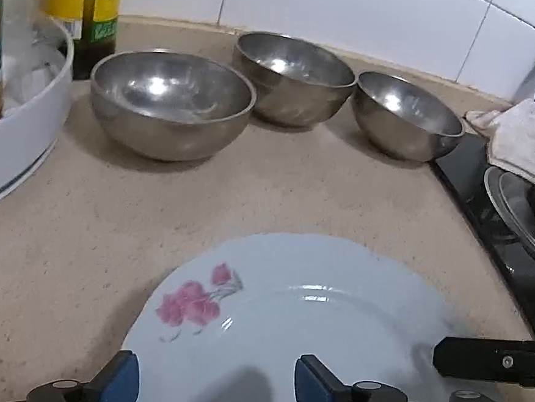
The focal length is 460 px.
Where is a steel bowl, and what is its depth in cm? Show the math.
Pixel: (168, 105)
Opposite edges: (91, 94), (249, 118)
Size in the image = sqrt((249 - 91)^2 + (118 - 94)^2) = 160 px
True size ≈ 10.3 cm
Depth = focal length * true size / size in the image = 460 * 10.3 / 160 = 29.6 cm
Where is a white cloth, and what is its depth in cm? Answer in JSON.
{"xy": [527, 144], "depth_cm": 46.9}
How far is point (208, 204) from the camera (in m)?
0.296
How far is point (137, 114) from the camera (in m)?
0.260
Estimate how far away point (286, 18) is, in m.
0.439
